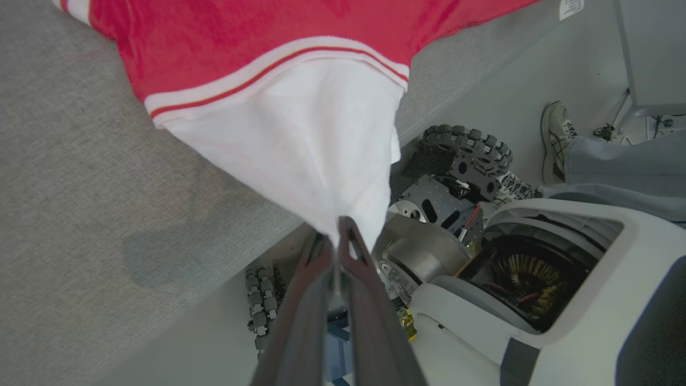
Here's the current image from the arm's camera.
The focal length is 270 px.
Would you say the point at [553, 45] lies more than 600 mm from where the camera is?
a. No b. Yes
b
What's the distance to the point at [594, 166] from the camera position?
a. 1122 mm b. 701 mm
b
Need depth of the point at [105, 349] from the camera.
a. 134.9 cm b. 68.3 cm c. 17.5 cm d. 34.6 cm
c
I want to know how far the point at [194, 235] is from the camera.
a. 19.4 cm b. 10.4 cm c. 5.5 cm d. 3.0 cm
a
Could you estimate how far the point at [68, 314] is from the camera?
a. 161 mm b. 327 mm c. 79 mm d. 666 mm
a
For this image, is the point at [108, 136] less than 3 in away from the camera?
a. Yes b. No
b
